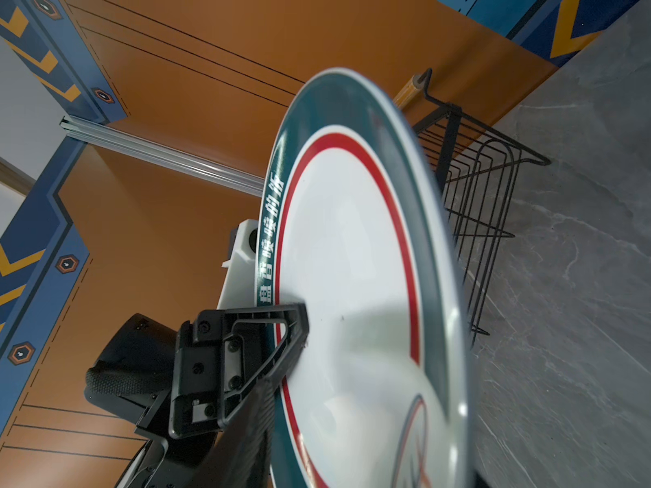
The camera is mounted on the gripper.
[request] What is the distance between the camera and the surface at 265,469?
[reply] 6.7 cm.
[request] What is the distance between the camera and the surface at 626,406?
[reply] 21.2 cm.
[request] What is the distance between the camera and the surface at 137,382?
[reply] 22.3 cm.
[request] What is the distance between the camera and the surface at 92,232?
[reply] 74.8 cm.
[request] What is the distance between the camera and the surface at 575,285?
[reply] 27.0 cm.
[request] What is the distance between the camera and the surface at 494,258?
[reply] 38.4 cm.
